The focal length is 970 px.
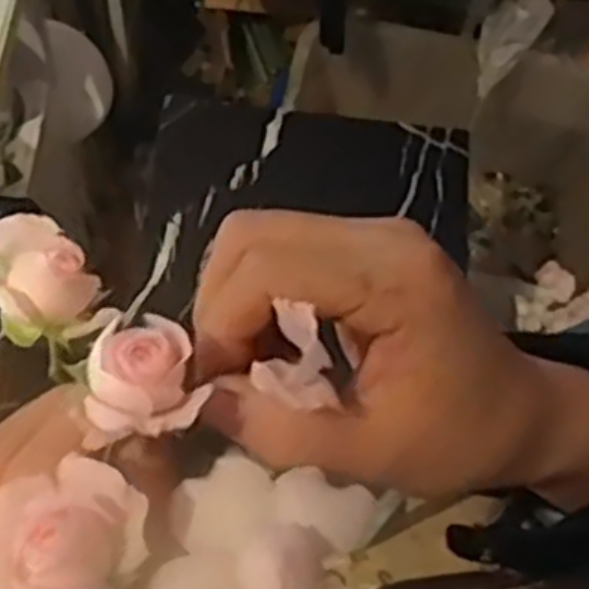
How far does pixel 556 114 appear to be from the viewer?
5.046 feet

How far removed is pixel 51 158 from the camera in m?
1.534

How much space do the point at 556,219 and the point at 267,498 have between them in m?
1.518

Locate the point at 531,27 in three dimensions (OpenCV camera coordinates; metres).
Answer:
(0.323, -0.365, 1.336)

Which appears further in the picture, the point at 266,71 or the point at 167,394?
the point at 266,71

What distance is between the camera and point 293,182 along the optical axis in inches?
36.74

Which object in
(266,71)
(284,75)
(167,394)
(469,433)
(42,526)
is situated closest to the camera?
(42,526)

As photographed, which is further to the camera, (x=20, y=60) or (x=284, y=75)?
(x=284, y=75)

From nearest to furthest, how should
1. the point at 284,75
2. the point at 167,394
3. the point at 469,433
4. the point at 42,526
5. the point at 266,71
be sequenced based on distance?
the point at 42,526 → the point at 167,394 → the point at 469,433 → the point at 284,75 → the point at 266,71

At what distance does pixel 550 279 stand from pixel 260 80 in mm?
735

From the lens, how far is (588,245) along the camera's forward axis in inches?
66.18

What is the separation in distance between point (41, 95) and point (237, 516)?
31.02 inches

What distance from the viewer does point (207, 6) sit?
1.557m

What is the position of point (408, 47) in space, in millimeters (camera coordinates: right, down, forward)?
(176, -383, 1503)

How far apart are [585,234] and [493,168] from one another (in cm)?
18.8

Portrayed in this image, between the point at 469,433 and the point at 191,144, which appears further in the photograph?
the point at 191,144

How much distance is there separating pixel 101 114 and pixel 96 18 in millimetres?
525

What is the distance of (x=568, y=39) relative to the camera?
5.398 ft

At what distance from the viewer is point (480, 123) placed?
1.598 metres

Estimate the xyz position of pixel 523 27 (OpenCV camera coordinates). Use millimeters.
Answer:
(312, -364, 1332)

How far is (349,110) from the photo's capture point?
1.590 m

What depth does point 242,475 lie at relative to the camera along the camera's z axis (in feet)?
0.798

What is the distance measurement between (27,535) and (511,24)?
4.100ft
